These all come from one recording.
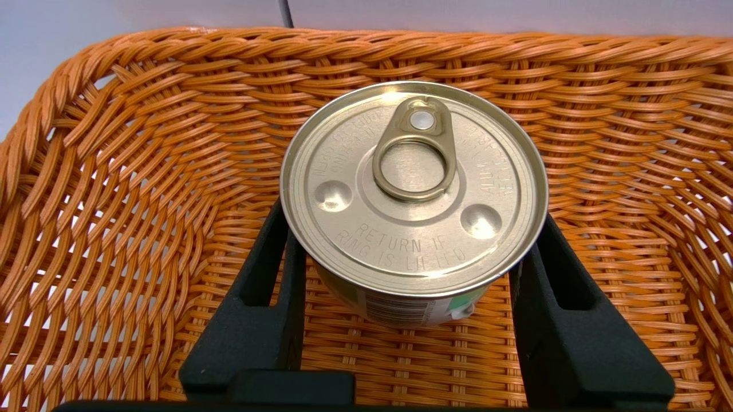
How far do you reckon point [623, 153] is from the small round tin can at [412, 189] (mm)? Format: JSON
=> {"estimate_mm": 122}
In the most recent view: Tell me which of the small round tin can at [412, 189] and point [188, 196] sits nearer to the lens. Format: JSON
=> {"estimate": "small round tin can at [412, 189]"}
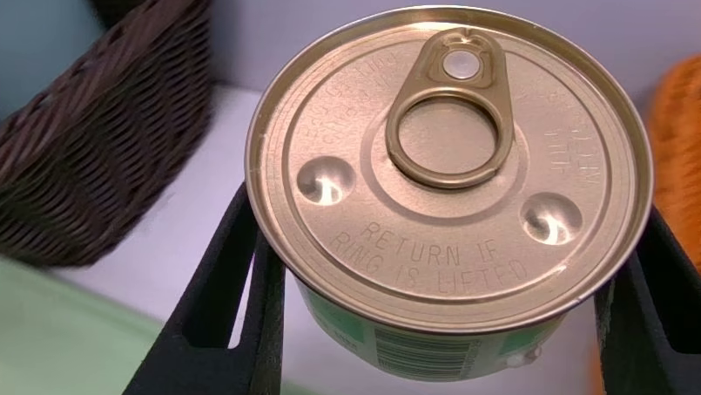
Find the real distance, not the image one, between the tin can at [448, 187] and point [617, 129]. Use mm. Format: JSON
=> {"estimate_mm": 33}
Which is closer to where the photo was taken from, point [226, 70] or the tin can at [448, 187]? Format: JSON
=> {"estimate": "tin can at [448, 187]"}
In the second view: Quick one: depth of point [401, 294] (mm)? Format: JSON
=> {"estimate_mm": 85}
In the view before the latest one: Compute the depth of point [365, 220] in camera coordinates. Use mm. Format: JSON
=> {"estimate_mm": 92}
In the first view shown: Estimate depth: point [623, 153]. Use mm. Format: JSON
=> {"estimate_mm": 160}
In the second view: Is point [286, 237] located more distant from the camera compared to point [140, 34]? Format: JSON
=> {"estimate": false}
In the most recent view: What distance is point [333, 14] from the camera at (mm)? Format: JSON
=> {"estimate_mm": 305}
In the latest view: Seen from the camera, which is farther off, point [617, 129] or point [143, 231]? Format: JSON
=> {"estimate": "point [143, 231]"}
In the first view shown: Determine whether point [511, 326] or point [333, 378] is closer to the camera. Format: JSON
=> {"estimate": "point [333, 378]"}
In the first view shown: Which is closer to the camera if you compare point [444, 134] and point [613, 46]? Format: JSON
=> {"estimate": "point [444, 134]"}
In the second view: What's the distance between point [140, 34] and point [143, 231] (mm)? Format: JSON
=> {"estimate_mm": 110}
